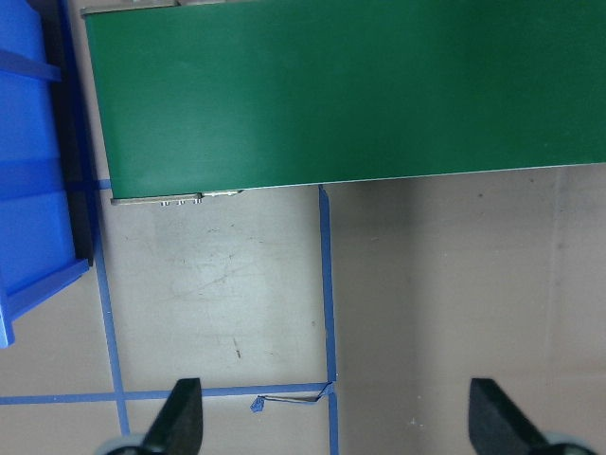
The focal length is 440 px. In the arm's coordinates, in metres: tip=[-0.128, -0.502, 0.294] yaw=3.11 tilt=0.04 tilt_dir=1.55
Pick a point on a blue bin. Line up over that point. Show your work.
Blue bin: pixel (39, 263)
Spot straight below the gripper: (319, 241)
Error right in the picture: about -0.254 m
Error up in the picture: about -0.002 m
Picture right, in the arm's axes = (cos(yaw), sin(yaw)) = (cos(3.11), sin(3.11)) = (-1.000, 0.032)
Picture up, in the arm's axes = (-sin(yaw), cos(yaw)) = (-0.032, -1.000)
Move = error right * picture right + error up * picture up = -0.254 * (-1.000, 0.032) + (-0.002) * (-0.032, -1.000) = (0.254, -0.006) m
Goal = tip + move = (-0.128, -0.502) + (0.254, -0.006) = (0.126, -0.508) m
Distance to move = sqrt(0.254^2 + (-0.006)^2) = 0.254 m
Lined up already (within 0.02 m)? 0.254 >= 0.02, so no
